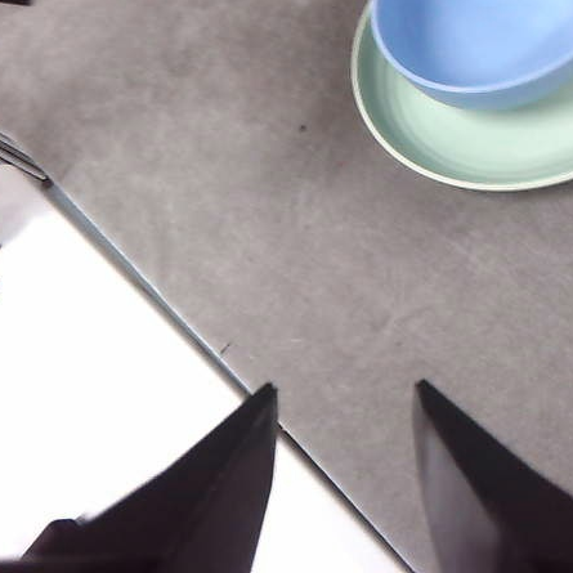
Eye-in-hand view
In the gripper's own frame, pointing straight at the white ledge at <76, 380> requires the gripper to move down.
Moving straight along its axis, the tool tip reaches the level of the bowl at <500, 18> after 28 centimetres.
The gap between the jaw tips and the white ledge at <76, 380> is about 33 centimetres.
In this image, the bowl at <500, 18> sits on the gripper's right.
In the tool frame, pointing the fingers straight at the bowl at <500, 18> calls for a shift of 10 centimetres to the right and 8 centimetres up.
